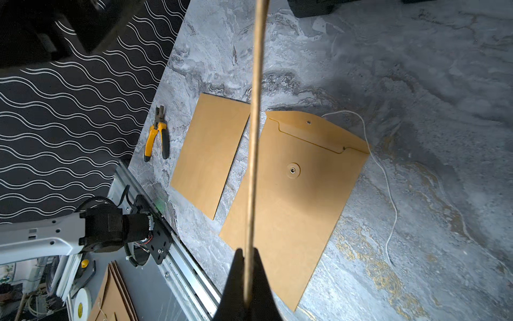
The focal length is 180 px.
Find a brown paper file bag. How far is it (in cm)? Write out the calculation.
Position in the image: (220, 118)
Edges: (191, 202), (226, 98)
Size in pixels = sqrt((226 - 191)**2 + (202 - 98)**2) = 110 px
Physical size ~ 23.7 cm
Depth = focal length * physical size / size in pixels = 180 * 23.7 / 110 = 38.8 cm
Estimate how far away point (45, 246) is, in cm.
30.4
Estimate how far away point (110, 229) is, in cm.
37.7
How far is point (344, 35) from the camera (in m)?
0.290
